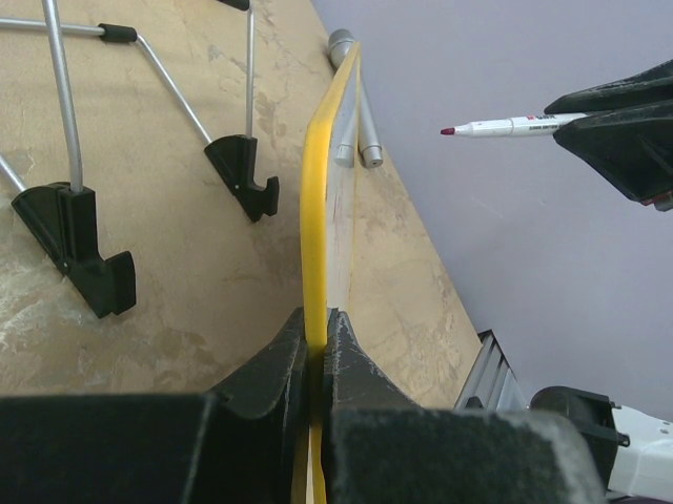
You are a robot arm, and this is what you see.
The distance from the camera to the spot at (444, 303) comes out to 0.600m.
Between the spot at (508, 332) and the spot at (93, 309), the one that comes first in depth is the spot at (93, 309).
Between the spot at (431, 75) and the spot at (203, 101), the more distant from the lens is the spot at (431, 75).
